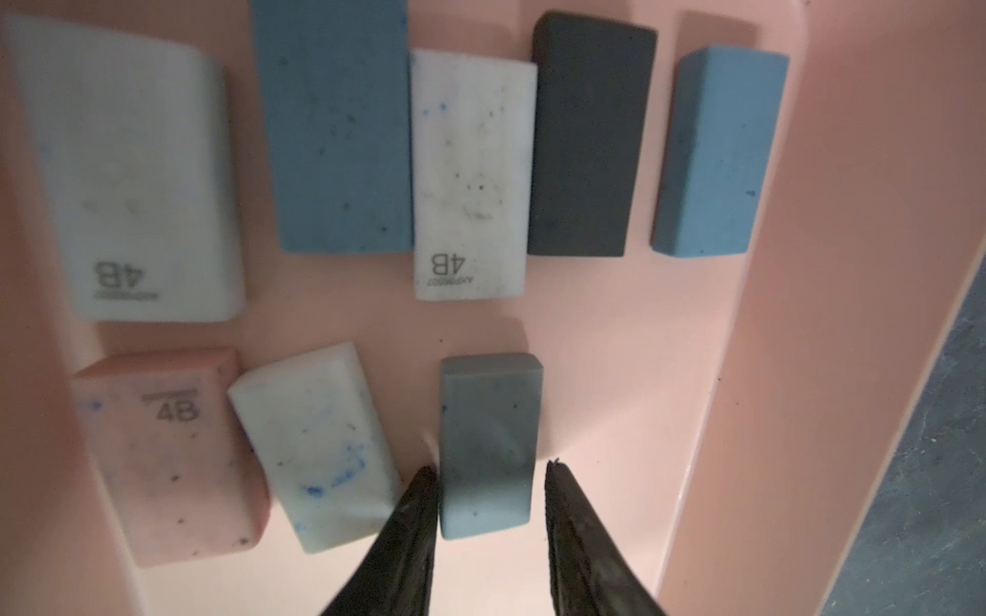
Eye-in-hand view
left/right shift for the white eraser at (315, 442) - 3.9 centimeters left
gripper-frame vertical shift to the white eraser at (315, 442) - 2.6 centimeters up
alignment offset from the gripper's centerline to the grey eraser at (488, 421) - 0.1 centimeters left and 2.8 centimeters up
